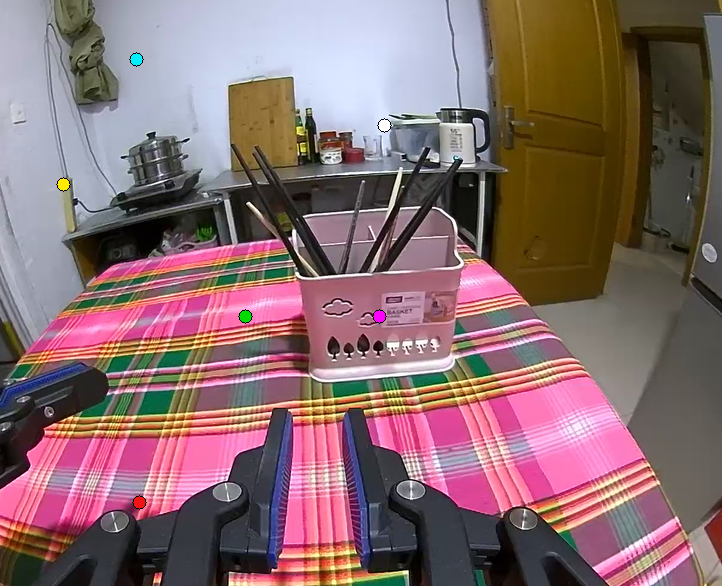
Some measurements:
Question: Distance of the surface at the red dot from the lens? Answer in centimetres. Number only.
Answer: 22.1

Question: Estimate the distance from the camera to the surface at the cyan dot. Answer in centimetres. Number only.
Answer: 131.3

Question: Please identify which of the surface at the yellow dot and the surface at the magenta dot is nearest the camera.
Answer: surface at the magenta dot

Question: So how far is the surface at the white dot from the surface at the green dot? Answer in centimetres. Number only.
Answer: 149.9

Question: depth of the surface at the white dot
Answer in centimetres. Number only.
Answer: 167.1

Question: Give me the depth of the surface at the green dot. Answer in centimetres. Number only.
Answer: 46.7

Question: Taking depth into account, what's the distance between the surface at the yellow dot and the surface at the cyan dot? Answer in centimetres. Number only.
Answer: 74.9

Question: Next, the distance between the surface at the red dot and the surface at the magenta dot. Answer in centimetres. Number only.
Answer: 26.4

